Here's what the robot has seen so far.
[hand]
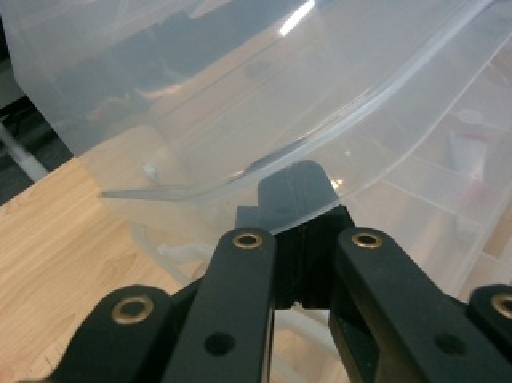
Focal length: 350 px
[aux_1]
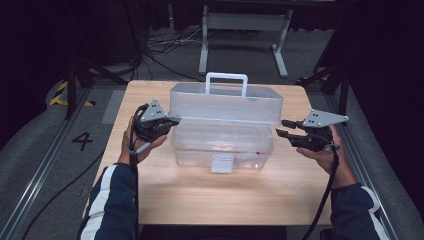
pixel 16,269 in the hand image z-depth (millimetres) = 320
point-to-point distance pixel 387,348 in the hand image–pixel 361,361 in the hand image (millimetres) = 17
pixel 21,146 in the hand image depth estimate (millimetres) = 1499
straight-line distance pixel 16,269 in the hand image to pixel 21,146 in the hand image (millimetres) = 1444
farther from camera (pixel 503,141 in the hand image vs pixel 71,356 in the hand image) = pixel 503,141 in the hand image
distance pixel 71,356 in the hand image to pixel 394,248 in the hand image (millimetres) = 63
